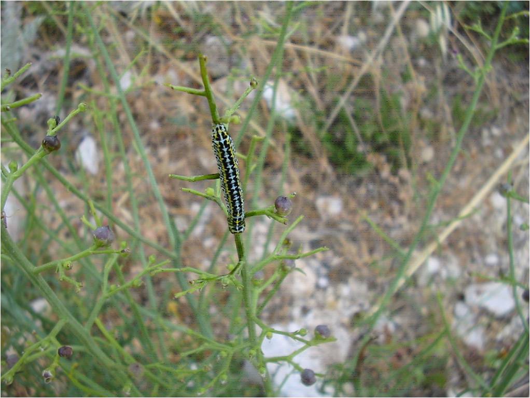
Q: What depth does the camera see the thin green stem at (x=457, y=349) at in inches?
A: 13.9
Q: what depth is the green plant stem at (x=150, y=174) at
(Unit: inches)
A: 12.3
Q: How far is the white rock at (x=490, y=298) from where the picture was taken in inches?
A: 17.6
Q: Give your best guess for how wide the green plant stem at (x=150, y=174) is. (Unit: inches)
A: 0.1
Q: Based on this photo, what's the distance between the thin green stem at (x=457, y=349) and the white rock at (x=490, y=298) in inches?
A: 4.1
